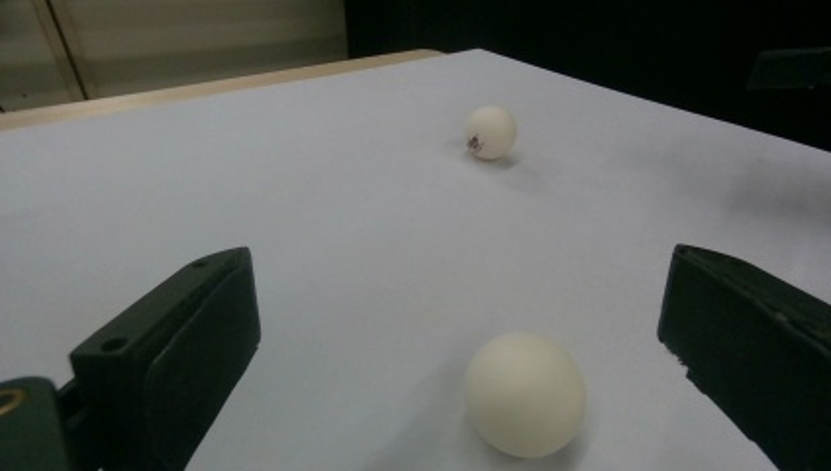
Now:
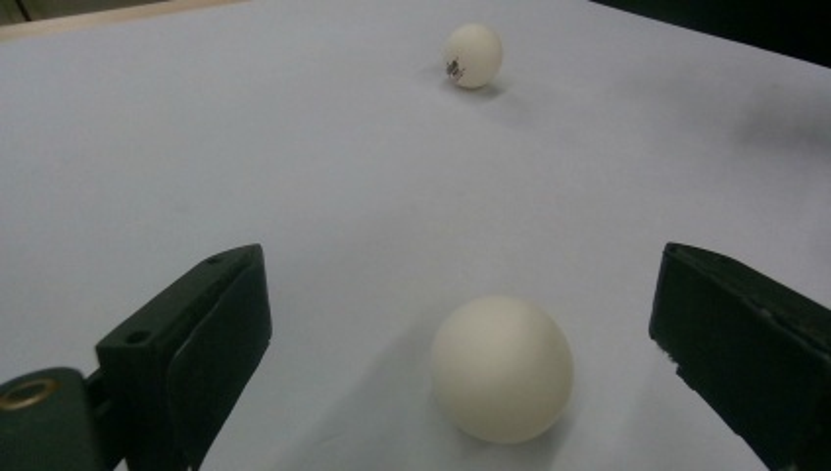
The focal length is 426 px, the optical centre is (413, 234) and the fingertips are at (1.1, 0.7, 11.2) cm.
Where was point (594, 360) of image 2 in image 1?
[607, 394]
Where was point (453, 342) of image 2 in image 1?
[480, 367]
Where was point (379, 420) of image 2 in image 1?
[418, 438]
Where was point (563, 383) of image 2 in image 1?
[577, 406]
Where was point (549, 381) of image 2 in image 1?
[566, 400]
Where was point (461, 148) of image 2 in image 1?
[481, 211]
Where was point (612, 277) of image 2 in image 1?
[622, 322]
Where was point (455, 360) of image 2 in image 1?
[486, 382]
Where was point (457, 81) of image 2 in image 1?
[476, 153]
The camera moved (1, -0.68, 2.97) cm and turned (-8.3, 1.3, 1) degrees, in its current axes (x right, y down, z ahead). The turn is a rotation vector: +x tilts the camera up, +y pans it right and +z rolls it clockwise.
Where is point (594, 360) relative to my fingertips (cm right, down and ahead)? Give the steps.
In image 1: (607, 394)
Lens distortion: small
With the camera's turn undone = (607, 394) rotated by (8.3, -1.3, -1) degrees = (590, 322)
Disparity in y = 322 - 360 = -38 px
Pixels from centre = 322 - 234 = 88 px
Depth = (focal length * move down - pixels from centre * move ahead) / disparity = (426 * (-0.68) - 88 * 2.97) / (-38) = (-289.68 - 261.36) / (-38) = -551.04 / (-38) = 14.5 cm
Right of the camera = (x - centre x) * depth / focal length = (594 - 413) * 14.5 / 426 = 6.2 cm
Down from the camera = (y - centre y) * depth / focal length = (360 - 234) * 14.5 / 426 = 4.3 cm
From the fingertips = (right, down, depth) - fingertips = (6.2, 4.3, 14.5) - (1.1, 0.7, 11.2) = (5.1, 3.6, 3.3) cm
Between the fingers? no
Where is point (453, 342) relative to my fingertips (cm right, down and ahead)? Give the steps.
In image 1: (480, 367)
Lens distortion: small
With the camera's turn undone = (480, 367) rotated by (8.3, -1.3, -1) degrees = (470, 300)
Disparity in y = 300 - 342 = -42 px
Pixels from centre = 300 - 234 = 66 px
Depth = (focal length * move down - pixels from centre * move ahead) / disparity = (426 * (-0.68) - 66 * 2.97) / (-42) = (-289.68 - 196.02) / (-42) = -485.7 / (-42) = 11.6 cm
Right of the camera = (x - centre x) * depth / focal length = (453 - 413) * 11.6 / 426 = 1.1 cm
Down from the camera = (y - centre y) * depth / focal length = (342 - 234) * 11.6 / 426 = 2.9 cm
From the fingertips = (right, down, depth) - fingertips = (1.1, 2.9, 11.6) - (1.1, 0.7, 11.2) = (0.0, 2.2, 0.4) cm
Between the fingers? no
